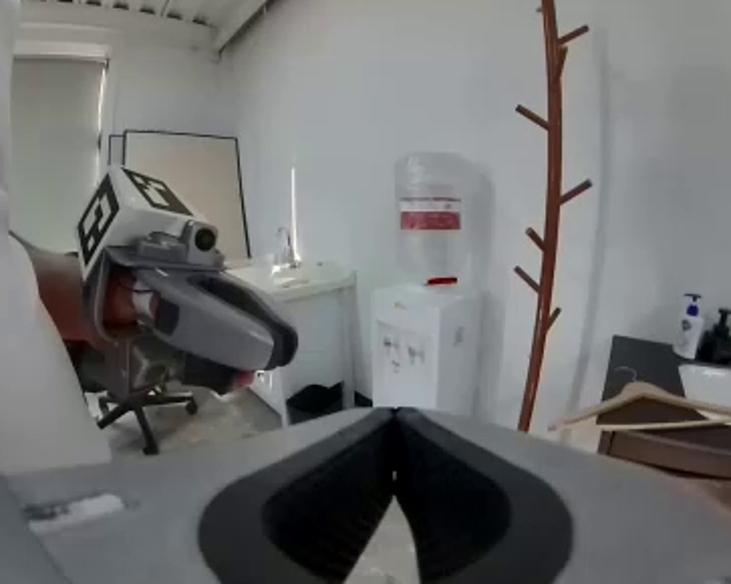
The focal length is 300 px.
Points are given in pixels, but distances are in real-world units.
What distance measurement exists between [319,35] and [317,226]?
3.848 feet

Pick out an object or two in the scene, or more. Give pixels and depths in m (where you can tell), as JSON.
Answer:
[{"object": "hanger", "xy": [655, 409]}, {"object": "rack", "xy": [552, 206], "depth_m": 0.574}]

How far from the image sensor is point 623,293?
705mm

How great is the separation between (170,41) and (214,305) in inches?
140.20

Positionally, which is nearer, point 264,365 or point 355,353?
point 264,365

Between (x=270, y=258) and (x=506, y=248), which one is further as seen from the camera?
(x=270, y=258)

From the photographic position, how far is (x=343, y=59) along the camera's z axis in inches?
52.40

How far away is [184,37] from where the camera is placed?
83.71 inches

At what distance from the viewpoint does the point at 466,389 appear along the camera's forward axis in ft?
3.576

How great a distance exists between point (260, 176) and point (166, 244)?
88.49 inches

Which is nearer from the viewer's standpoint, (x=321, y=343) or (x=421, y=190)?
(x=421, y=190)

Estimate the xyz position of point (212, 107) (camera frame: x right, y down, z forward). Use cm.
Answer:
(-152.1, -171.8, 247.5)

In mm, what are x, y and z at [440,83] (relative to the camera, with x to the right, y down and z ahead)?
(277, -806, 986)

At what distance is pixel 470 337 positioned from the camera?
1024 millimetres

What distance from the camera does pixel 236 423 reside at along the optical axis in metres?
1.580

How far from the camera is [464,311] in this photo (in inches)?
37.63

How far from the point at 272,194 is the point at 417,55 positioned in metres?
1.381

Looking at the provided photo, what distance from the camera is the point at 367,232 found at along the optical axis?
4.684 ft
